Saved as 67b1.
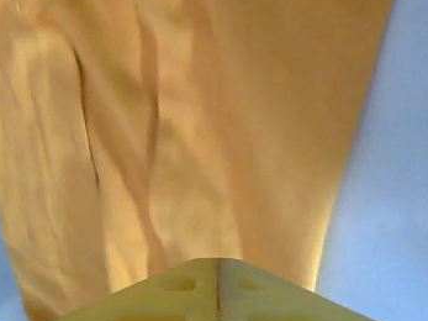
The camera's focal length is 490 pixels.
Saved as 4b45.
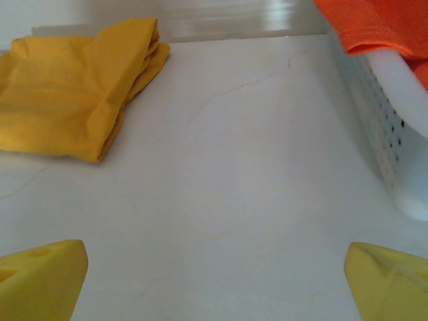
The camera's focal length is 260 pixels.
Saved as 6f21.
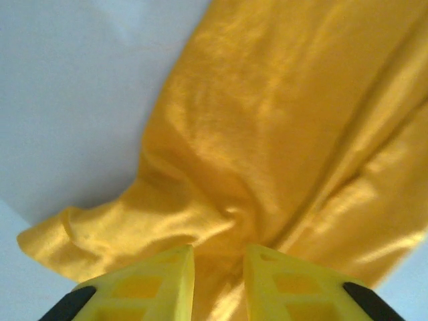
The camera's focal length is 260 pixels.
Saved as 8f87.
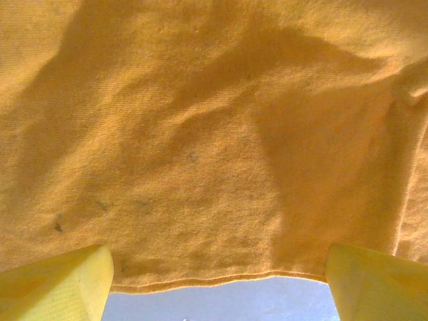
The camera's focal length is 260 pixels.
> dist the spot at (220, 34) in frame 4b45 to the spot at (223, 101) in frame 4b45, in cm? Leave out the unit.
17.8
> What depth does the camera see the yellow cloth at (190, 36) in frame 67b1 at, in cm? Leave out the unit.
18.7
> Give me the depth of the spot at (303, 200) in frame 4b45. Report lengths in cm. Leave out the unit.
19.4
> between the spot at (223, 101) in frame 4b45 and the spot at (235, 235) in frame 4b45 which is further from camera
spot at (223, 101) in frame 4b45
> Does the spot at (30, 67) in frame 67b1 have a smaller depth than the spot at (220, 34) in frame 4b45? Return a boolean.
true
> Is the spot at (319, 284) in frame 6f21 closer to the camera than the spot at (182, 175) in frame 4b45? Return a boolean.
true
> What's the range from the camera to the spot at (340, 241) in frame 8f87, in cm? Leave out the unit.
12.8
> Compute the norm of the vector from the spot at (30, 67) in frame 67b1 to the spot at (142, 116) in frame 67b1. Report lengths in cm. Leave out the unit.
7.3
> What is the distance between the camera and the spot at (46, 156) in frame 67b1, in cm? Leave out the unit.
27.8
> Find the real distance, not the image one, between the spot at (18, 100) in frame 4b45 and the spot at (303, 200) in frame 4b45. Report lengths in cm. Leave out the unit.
34.3
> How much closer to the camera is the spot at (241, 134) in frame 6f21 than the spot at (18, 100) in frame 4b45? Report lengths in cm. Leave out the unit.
16.6
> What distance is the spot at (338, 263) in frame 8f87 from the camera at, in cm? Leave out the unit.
8.5
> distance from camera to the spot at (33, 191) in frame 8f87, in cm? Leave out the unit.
10.7
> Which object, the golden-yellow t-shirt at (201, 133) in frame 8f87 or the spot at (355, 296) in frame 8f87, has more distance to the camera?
golden-yellow t-shirt at (201, 133) in frame 8f87
